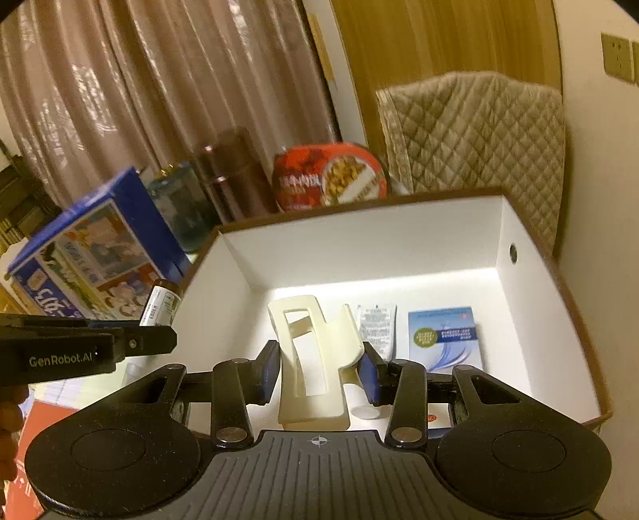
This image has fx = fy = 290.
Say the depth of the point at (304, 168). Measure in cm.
Approximately 46.7 cm.
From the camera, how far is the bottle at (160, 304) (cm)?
18.8 cm.
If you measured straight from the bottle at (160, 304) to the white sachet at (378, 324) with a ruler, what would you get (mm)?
About 222 mm, straight-line.
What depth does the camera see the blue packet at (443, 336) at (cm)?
24.9 cm, roughly.
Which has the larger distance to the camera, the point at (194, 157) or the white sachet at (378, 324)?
That's the point at (194, 157).
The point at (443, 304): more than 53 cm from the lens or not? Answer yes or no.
No
